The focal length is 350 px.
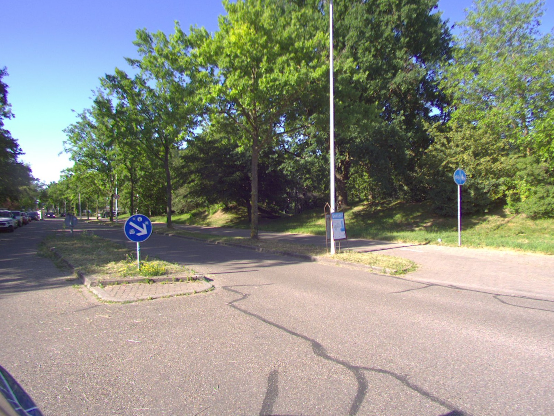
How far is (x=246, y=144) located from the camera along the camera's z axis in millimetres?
20224

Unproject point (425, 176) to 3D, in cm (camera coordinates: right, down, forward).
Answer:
(873, -182, 2040)

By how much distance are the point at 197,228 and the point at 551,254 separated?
77.1 ft

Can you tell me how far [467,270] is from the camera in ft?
27.6

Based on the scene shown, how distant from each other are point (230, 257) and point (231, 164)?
17537mm

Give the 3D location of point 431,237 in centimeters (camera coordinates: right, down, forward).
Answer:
(641, 118, 1435)

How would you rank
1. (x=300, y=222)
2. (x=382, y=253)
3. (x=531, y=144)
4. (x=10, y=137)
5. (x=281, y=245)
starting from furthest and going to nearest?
(x=10, y=137) → (x=300, y=222) → (x=531, y=144) → (x=281, y=245) → (x=382, y=253)

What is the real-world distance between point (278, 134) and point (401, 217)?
965 cm

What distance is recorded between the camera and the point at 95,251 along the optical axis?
35.9 ft

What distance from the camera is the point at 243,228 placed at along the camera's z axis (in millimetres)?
25356

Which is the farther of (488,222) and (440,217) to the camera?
(440,217)

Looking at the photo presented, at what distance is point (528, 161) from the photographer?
17.4 meters

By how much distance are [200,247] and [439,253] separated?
895 centimetres

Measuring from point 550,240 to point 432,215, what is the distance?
8.92 metres

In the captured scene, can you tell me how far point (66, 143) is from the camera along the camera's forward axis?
45659mm

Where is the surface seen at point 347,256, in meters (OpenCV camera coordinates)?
(2.10, 1.39, 10.26)

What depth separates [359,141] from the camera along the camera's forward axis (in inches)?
765

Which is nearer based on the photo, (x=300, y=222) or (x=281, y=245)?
(x=281, y=245)

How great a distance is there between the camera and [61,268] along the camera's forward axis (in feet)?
28.4

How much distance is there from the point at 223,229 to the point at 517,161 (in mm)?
18708

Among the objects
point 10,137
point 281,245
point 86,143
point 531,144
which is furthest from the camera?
point 86,143

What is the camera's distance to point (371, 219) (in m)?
22.7

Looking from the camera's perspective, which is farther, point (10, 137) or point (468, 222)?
point (10, 137)
